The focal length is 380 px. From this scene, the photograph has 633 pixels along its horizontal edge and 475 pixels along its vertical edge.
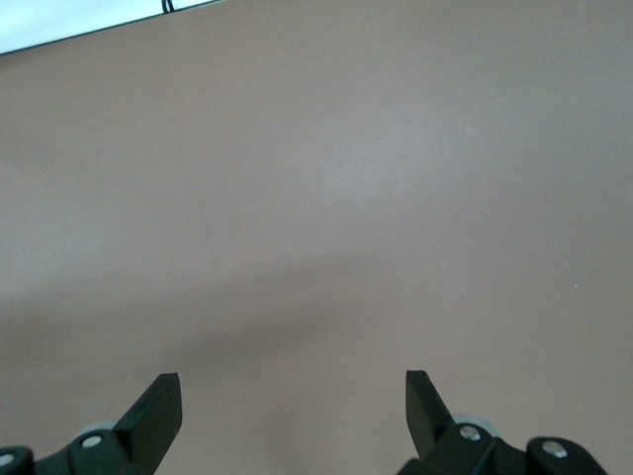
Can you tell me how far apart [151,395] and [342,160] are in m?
0.537

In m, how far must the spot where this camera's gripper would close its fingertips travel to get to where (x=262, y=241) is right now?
0.493

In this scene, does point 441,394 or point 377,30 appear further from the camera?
point 441,394

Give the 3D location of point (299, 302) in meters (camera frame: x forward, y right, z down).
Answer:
(0.652, -0.034, 0.107)

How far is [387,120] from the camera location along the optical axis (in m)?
0.617

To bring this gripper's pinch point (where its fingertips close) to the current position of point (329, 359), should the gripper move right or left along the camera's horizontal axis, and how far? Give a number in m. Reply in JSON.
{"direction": "right", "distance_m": 0.029}

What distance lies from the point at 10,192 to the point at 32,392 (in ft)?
1.185

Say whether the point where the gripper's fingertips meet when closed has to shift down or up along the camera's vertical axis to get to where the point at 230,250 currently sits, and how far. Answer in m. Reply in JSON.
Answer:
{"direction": "up", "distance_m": 0.040}

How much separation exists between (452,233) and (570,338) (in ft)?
0.878

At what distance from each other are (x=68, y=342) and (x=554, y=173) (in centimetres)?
87.9

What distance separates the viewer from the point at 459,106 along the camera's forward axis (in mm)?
609

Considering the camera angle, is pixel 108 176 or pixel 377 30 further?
pixel 108 176

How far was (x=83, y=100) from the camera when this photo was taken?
0.638 meters

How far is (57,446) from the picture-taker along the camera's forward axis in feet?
2.278

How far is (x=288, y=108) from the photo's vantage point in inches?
24.53

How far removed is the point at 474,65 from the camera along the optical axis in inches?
23.74

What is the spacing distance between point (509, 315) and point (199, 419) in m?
0.568

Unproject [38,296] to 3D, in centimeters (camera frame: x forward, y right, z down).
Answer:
(67.3, -49.9, 10.2)

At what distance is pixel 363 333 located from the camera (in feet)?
2.134

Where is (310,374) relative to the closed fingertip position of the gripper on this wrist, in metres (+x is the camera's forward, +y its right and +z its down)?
(0.498, -0.005, 0.175)

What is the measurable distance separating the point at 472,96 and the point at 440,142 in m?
0.086

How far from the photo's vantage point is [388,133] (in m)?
0.619

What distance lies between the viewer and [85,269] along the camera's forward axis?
66.4cm

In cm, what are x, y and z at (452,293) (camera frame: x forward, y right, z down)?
(63.6, 22.2, 9.1)
